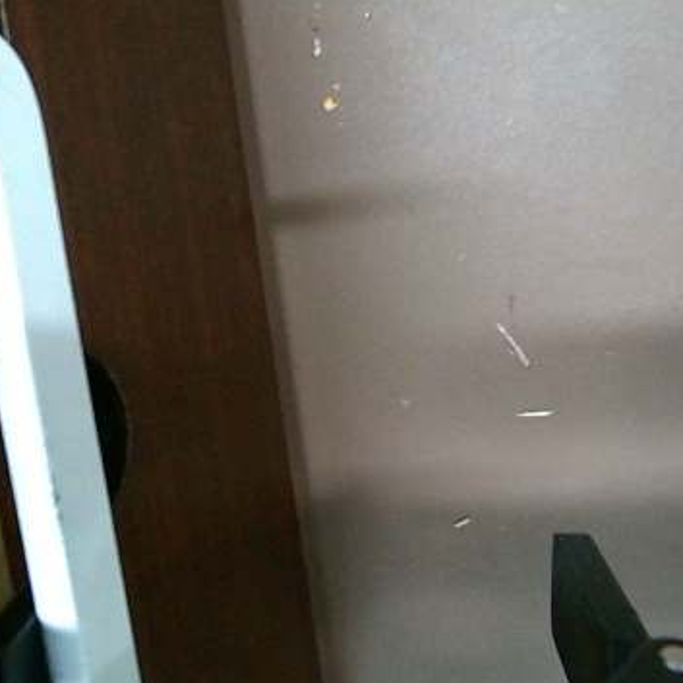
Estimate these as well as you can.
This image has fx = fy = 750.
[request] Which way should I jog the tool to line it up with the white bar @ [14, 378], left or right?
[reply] left
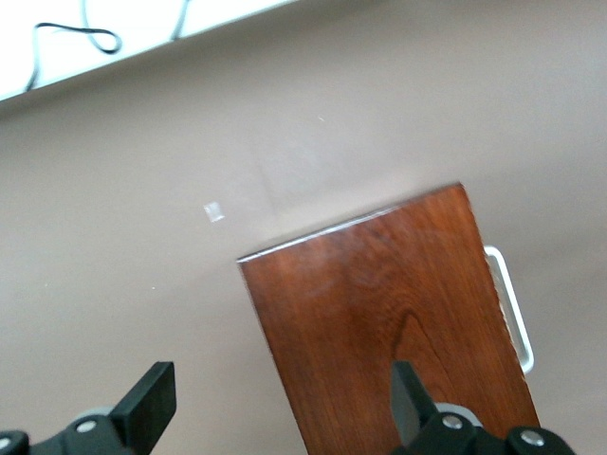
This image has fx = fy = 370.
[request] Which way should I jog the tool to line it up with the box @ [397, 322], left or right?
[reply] right
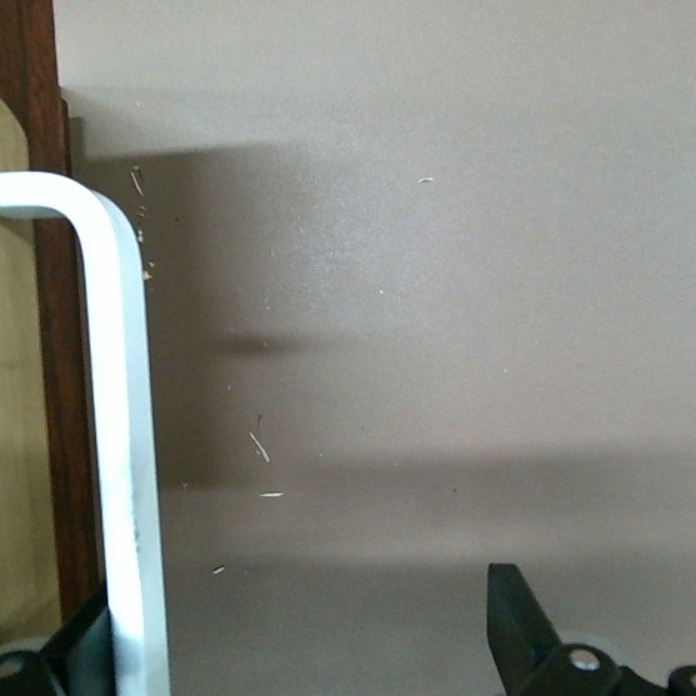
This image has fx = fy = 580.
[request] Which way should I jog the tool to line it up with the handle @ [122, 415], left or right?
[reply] left
